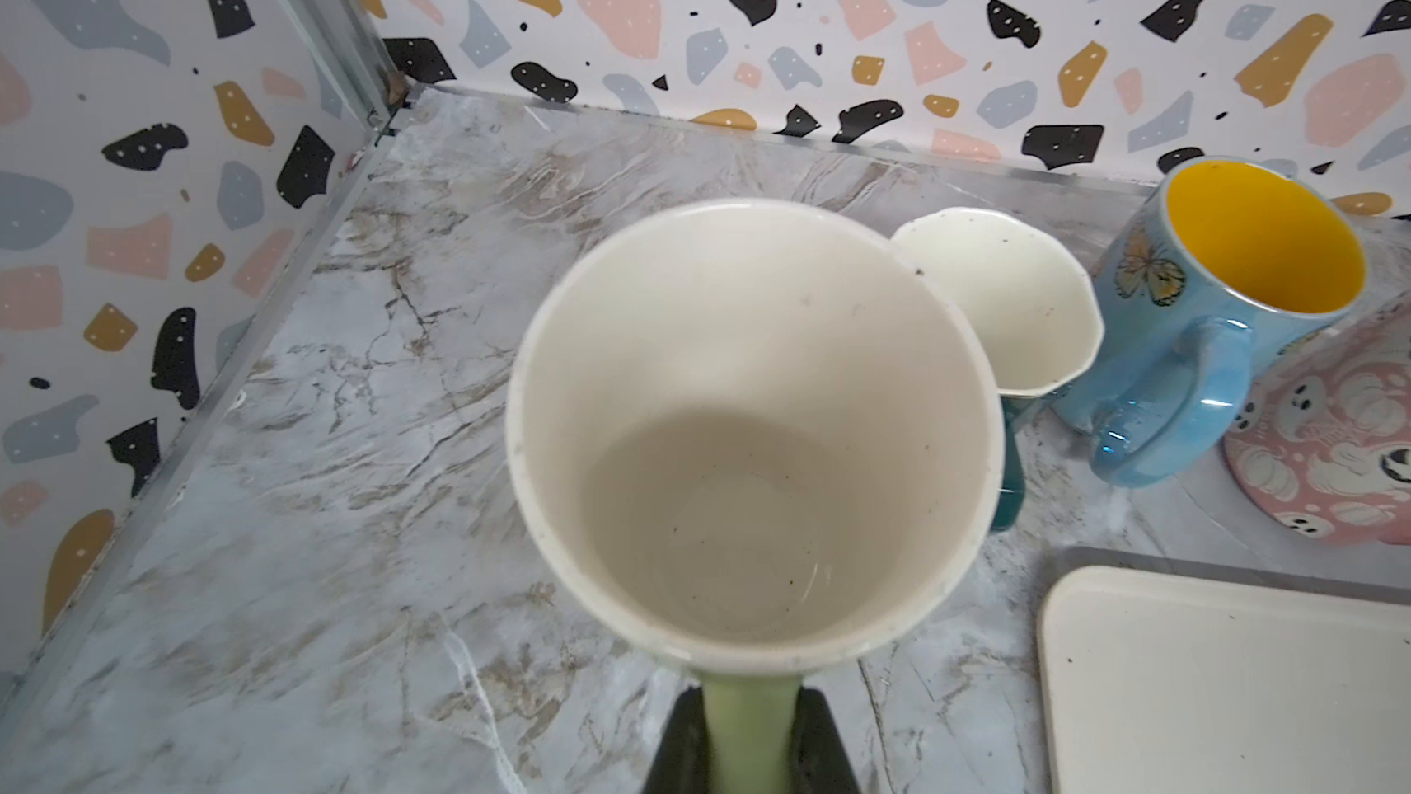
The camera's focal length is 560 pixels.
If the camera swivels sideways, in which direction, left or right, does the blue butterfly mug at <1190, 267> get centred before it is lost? right
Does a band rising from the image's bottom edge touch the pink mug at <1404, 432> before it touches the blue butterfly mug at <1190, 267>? yes
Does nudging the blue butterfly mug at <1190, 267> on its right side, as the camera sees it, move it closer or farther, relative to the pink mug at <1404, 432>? farther
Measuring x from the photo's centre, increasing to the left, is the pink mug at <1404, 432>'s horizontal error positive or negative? negative
